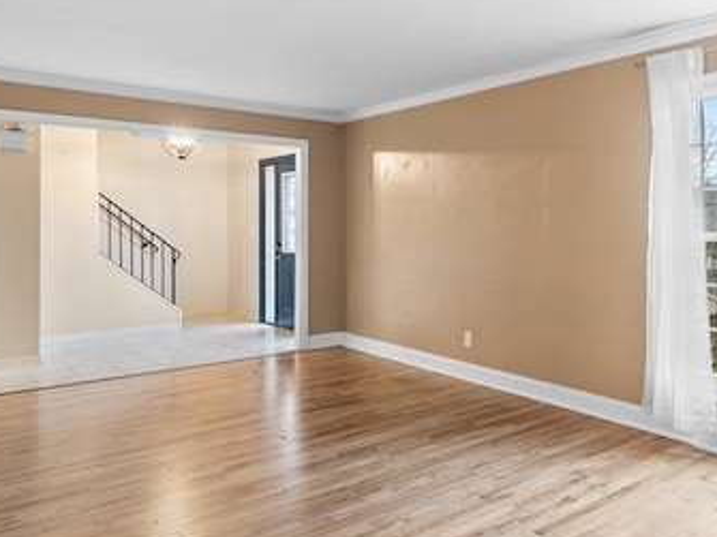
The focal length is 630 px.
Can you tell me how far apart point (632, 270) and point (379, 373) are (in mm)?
2725

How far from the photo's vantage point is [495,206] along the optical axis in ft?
17.2

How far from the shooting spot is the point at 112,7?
3.93 m

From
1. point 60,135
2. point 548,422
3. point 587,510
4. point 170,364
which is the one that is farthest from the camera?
point 60,135

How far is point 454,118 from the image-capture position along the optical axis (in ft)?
18.6

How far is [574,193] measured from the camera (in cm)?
445

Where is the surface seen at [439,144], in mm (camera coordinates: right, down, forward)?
(794, -1184, 5856)

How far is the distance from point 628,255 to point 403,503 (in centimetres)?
223

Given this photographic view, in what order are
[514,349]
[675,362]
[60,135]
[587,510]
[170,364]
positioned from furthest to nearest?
[60,135], [170,364], [514,349], [675,362], [587,510]

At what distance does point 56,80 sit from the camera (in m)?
5.87

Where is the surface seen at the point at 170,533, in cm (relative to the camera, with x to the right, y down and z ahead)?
(-79, 117, 308)

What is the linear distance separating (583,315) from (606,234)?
644mm

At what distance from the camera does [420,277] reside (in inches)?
243

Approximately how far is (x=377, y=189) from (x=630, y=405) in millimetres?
3641

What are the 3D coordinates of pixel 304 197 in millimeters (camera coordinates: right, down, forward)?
(-532, -796, 7155)

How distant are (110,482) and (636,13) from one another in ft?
13.0

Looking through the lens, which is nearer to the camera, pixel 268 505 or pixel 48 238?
pixel 268 505

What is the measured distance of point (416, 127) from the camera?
6168mm

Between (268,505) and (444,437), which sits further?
(444,437)

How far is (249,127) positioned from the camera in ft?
22.3

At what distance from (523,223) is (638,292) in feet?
4.00

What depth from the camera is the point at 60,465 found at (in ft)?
13.3

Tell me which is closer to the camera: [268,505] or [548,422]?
[268,505]
